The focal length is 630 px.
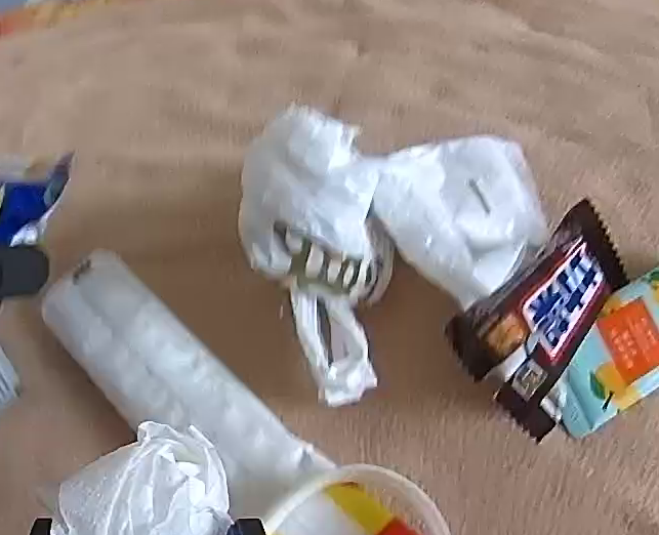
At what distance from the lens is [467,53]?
13.03 inches

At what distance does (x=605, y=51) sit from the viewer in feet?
1.060

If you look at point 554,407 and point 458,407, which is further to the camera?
point 458,407

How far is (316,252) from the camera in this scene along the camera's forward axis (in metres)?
0.187

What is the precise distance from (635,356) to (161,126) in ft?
0.826

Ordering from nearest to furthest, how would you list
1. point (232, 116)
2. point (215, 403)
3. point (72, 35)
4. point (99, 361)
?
1. point (215, 403)
2. point (99, 361)
3. point (232, 116)
4. point (72, 35)

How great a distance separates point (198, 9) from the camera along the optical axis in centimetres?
41.0

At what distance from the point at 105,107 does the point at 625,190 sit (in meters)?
0.280

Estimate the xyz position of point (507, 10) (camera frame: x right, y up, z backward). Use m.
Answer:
(0.118, 0.158, -0.360)

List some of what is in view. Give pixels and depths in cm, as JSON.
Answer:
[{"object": "crumpled white bag", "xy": [324, 228], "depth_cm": 18.4}, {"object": "chocolate bar", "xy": [540, 319], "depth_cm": 18.6}, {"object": "white plastic roll", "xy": [171, 361], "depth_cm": 21.1}]

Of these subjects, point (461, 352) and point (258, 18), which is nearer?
point (461, 352)

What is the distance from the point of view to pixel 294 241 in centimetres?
18.6

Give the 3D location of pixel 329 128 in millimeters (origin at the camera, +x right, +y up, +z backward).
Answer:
(1, 42, -190)

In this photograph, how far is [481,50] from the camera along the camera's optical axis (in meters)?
0.332

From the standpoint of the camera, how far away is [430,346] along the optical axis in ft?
0.710

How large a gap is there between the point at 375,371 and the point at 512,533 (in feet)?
0.234

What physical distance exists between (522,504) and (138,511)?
121 millimetres

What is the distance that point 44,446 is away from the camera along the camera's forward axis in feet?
0.680
